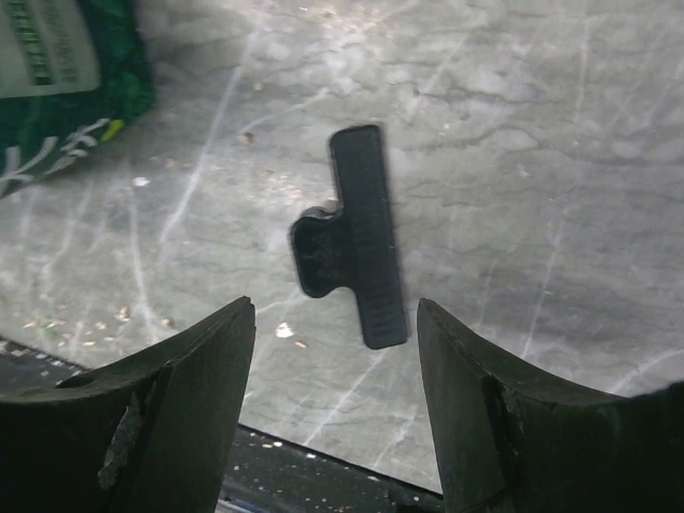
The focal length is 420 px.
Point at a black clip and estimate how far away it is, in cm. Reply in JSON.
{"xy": [354, 237], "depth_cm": 18.2}
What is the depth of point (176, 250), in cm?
22.2
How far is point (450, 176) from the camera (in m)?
0.174
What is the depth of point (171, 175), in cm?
20.8
